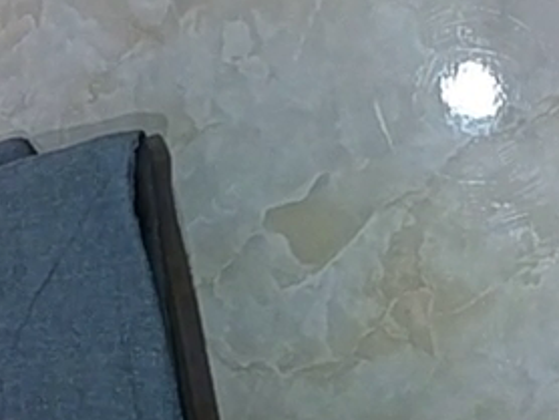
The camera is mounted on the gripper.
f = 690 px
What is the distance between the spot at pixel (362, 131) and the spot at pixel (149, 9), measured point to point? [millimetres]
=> 112
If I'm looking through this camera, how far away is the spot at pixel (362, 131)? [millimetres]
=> 240
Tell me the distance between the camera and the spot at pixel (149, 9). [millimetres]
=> 283
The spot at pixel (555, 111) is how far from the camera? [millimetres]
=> 208
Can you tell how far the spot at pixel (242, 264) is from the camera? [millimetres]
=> 264
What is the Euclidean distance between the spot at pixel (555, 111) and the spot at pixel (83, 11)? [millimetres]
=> 209
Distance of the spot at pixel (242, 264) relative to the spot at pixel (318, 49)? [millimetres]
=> 86
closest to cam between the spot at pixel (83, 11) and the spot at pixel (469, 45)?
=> spot at pixel (469, 45)
